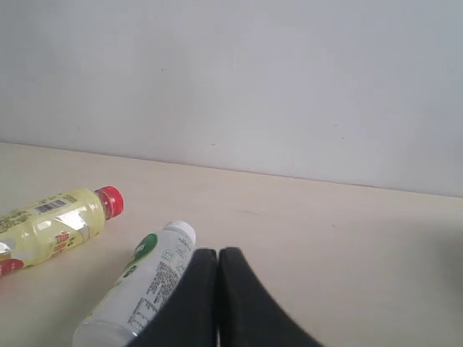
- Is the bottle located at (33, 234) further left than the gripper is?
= Yes
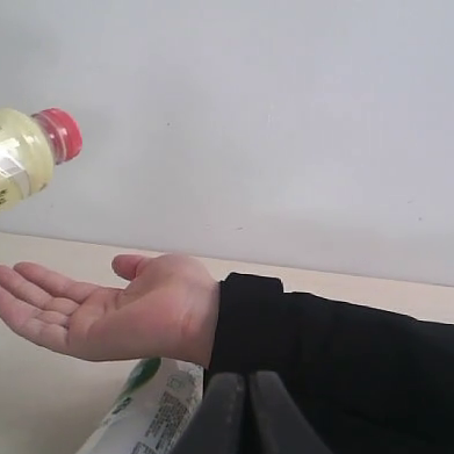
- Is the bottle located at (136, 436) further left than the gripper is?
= Yes
